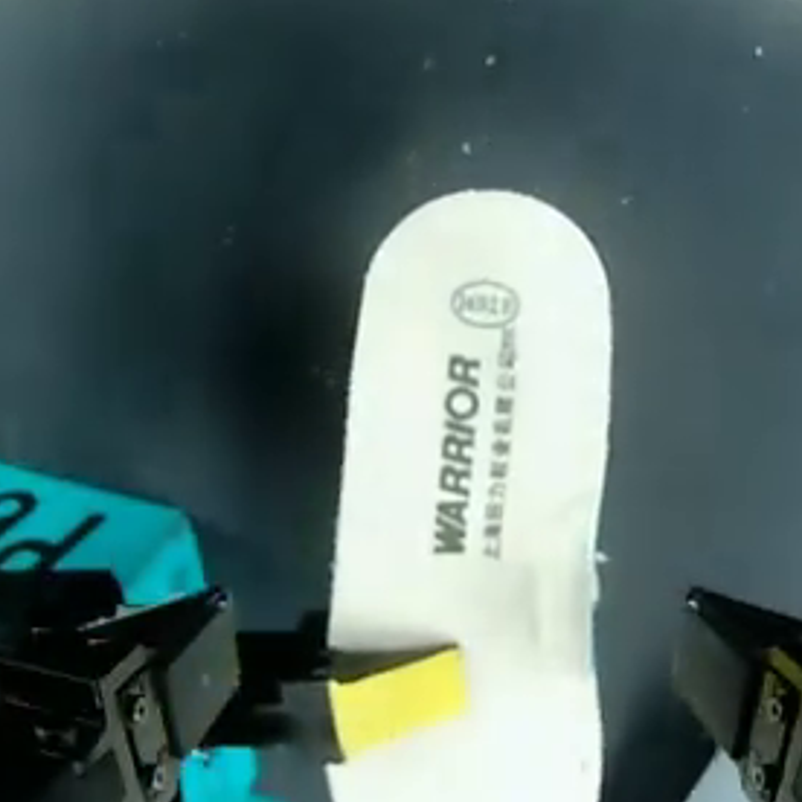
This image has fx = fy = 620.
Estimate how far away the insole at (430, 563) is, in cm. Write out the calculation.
Actual span ≈ 6.9 cm
Opposite edges: (334, 561), (595, 567)
Apparent span = √((595 − 334)² + (567 − 561)²) = 261 px
Distance = focal length × actual span ÷ apparent span = 620 × 6.9 ÷ 261 = 16.4 cm
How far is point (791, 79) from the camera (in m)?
0.23
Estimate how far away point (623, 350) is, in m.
0.28
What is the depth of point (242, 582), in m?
0.38
